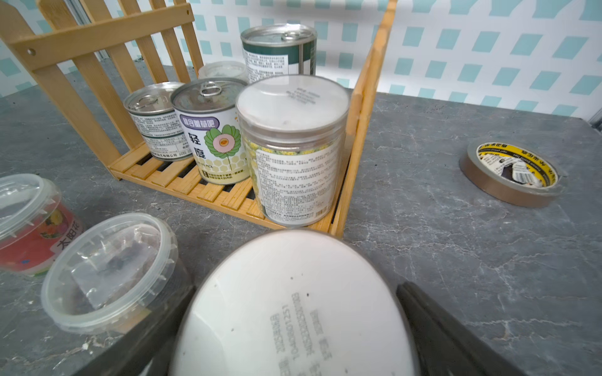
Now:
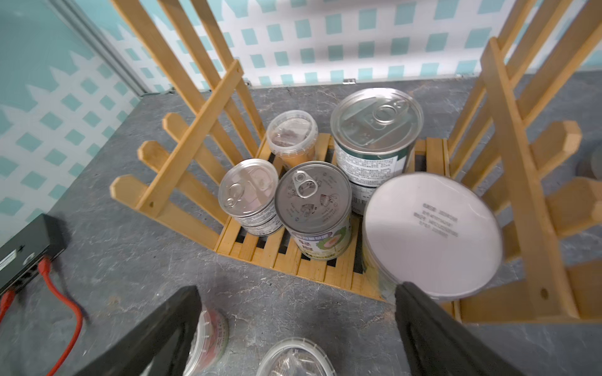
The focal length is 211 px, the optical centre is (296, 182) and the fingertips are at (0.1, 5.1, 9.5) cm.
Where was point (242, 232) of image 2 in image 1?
[147, 157]
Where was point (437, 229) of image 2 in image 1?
[300, 99]
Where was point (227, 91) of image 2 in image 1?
[170, 20]
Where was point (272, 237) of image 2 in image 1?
[177, 163]
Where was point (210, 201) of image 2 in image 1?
[118, 107]
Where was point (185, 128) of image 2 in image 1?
[105, 16]
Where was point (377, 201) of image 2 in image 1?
[260, 85]
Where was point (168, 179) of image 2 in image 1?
[65, 43]
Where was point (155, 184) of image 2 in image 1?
[44, 35]
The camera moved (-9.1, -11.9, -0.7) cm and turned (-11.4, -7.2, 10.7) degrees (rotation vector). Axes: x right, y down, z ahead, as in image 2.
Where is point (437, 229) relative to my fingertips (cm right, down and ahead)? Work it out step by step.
Match in image 1: (300, 99)
Lens distortion: small
With the camera's turn undone = (300, 99) rotated by (11.4, 7.2, -10.7) degrees = (307, 43)
Parallax in y = 43 − 229 = -186 px
Pixels from centre = 43 − 182 = -139 px
Depth = (focal length × move down − pixels from centre × move ahead) / parallax = (211 × (-11.9) − (-139) × (-0.7)) / (-186) = (-2510.9 − 97.3) / (-186) = -2608.2 / (-186) = 14.0 cm
Right of the camera ≈ 9.4 cm
Down from the camera ≈ 2.9 cm
From the fingertips = (right, down, depth) − fingertips = (9.4, 2.9, 14.0) − (0.1, 5.1, 9.5) = (9.3, -2.2, 4.5) cm
Between the fingers? no
